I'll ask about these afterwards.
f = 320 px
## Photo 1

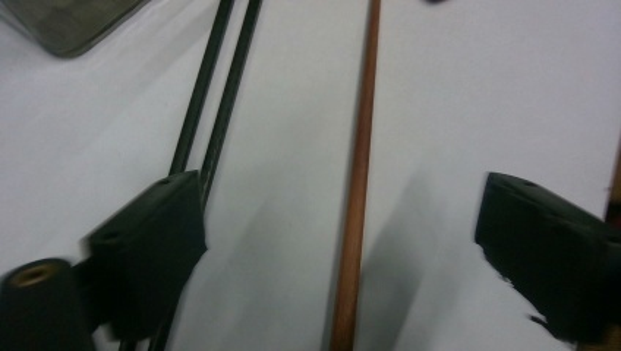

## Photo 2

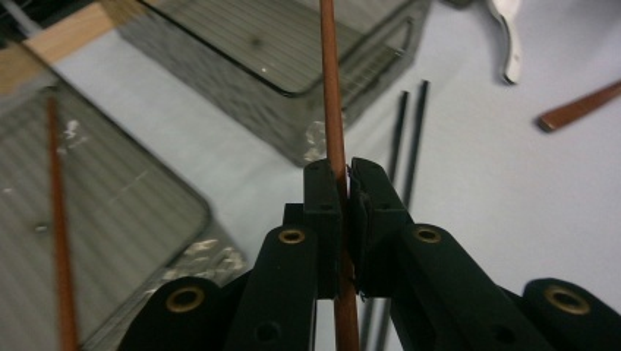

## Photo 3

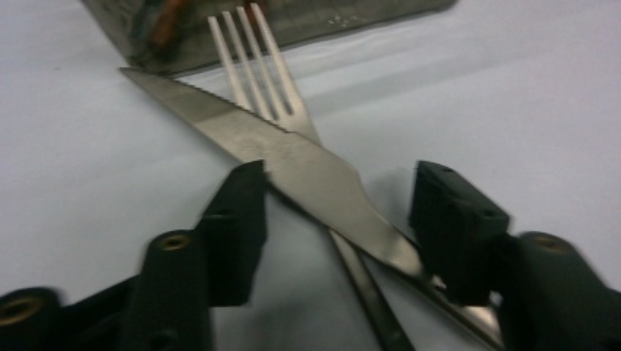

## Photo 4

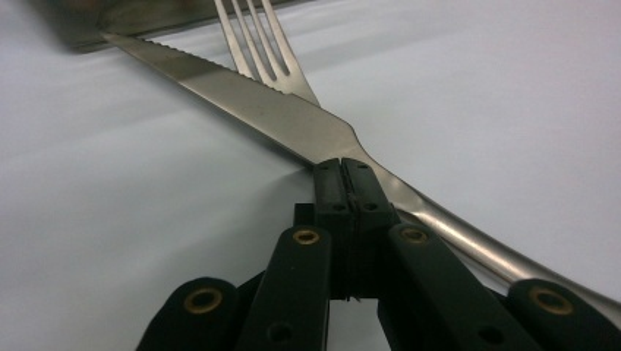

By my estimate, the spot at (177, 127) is 11.7 centimetres from the camera.
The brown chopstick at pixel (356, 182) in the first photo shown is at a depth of 13.0 centimetres.
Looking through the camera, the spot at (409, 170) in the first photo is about 13.8 centimetres away.
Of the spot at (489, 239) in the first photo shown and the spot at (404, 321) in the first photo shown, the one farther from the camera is the spot at (404, 321) in the first photo shown.
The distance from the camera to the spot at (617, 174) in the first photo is 14.8 centimetres.
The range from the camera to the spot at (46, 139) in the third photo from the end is 25.4 centimetres.
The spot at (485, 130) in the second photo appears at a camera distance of 24.2 centimetres.
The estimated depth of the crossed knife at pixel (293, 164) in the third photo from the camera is 10.5 centimetres.
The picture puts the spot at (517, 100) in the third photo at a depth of 12.9 centimetres.
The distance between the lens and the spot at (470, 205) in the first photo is 13.5 centimetres.
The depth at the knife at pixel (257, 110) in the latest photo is 10.2 centimetres.
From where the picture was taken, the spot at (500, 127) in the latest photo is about 13.3 centimetres away.
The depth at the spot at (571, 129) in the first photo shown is 15.5 centimetres.
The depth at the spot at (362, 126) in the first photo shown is 14.1 centimetres.
